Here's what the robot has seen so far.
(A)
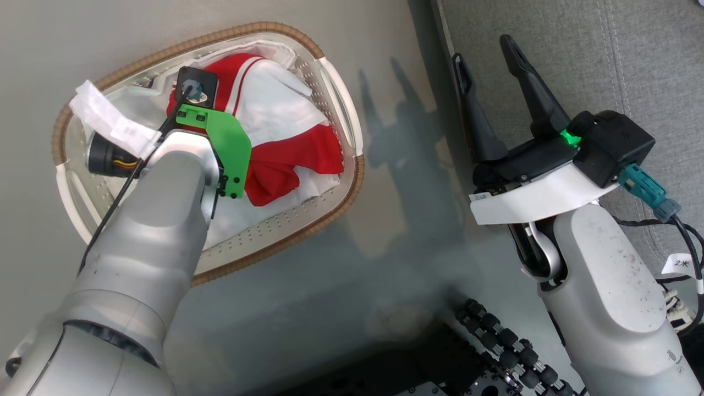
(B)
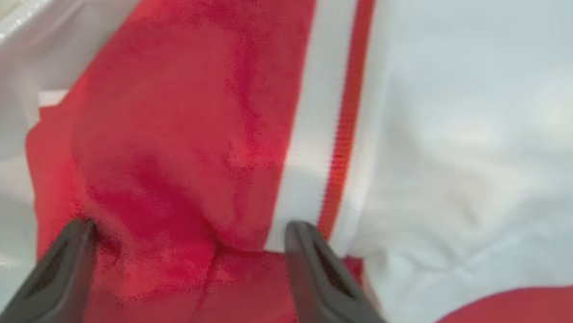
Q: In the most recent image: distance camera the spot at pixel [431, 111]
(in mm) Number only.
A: 107
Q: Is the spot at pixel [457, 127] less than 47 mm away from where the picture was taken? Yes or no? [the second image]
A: no
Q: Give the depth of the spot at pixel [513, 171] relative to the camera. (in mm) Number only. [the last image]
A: 111
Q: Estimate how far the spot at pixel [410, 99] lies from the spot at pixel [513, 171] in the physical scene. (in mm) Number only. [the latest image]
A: 27
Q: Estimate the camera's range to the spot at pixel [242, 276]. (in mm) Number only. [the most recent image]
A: 107
